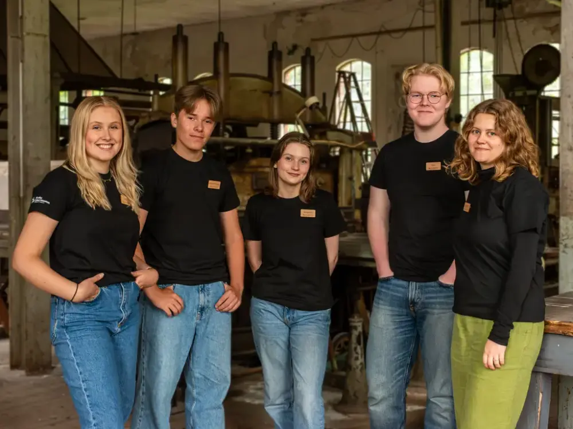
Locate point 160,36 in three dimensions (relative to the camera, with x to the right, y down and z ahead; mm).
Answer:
(-2511, -3563, 14984)

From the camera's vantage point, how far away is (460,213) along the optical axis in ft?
7.44

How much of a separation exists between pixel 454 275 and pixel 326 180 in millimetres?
5467

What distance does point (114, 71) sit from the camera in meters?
15.9

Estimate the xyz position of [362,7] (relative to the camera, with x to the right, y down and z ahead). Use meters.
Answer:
(1.27, -3.45, 12.52)

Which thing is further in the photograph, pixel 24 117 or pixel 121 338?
pixel 24 117

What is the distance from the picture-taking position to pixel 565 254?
2.76 metres

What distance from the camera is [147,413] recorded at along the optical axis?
8.07 feet

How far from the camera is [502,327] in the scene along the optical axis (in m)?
1.90

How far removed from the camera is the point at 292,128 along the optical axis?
13289 mm

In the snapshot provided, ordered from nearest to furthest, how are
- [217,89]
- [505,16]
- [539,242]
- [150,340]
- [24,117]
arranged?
[539,242] < [150,340] < [24,117] < [217,89] < [505,16]

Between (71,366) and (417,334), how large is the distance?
1109 millimetres

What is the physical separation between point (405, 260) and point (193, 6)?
461 inches

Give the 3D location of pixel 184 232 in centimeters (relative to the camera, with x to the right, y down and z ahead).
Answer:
(-33, 6, 246)

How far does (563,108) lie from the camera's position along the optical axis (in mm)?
2717

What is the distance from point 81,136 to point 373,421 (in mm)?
1302

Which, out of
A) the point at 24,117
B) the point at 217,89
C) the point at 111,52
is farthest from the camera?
the point at 111,52

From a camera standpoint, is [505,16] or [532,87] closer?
[532,87]

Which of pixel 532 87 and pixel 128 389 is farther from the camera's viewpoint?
pixel 532 87

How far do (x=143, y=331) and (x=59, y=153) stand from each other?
6517 millimetres

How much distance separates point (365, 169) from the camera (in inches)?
401

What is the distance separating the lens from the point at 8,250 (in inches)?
195

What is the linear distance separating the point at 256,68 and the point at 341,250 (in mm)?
9622
